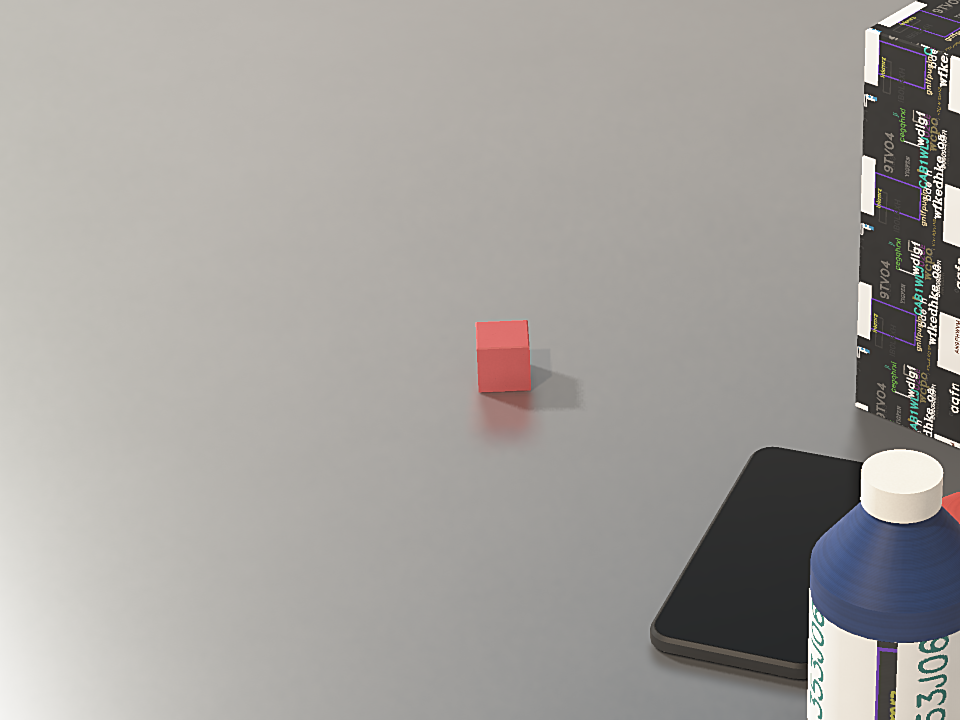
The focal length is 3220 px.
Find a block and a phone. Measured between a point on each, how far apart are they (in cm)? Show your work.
Block: pixel (503, 356), depth ~ 149.3 cm
Phone: pixel (759, 565), depth ~ 136.2 cm
Gap in the image plane ~ 13.9 cm
Depth gap = 149.3 - 136.2 = 13.1 cm
Straight-line distance = sqrt(gap in the image plane**2 + depth gap**2) = sqrt(13.9**2 + 13.1**2) = 19.1 cm
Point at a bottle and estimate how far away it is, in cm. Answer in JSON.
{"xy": [887, 600], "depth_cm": 118.7}
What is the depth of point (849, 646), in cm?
120.2
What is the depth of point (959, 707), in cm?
121.7
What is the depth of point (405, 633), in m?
1.34
